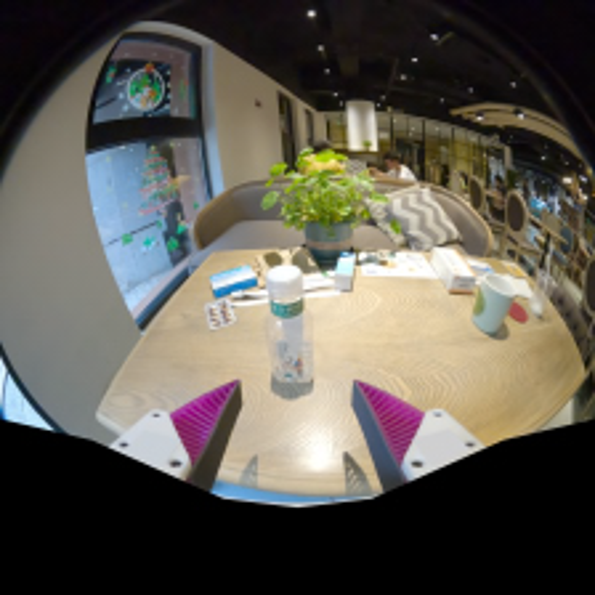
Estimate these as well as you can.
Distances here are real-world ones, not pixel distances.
Operator: What is the Euclidean distance between the spot at x=184, y=256 and the spot at x=227, y=288? Round it.
Robot: 1.15 m
Operator: Tell which is farther away: the spot at x=216, y=336 or the spot at x=301, y=471.
Robot: The spot at x=216, y=336
Operator: Which is more close to camera, the spot at x=328, y=351 or the spot at x=184, y=256?
Robot: The spot at x=328, y=351
Operator: When you look at this photo, can you tell me which of the two, the spot at x=330, y=266 or the spot at x=264, y=107, is positioned farther away from the camera that took it?
Robot: The spot at x=264, y=107
Operator: Taking depth into account, what's the distance between the spot at x=264, y=107 and the spot at x=301, y=471? Round it.
Robot: 3.29 m
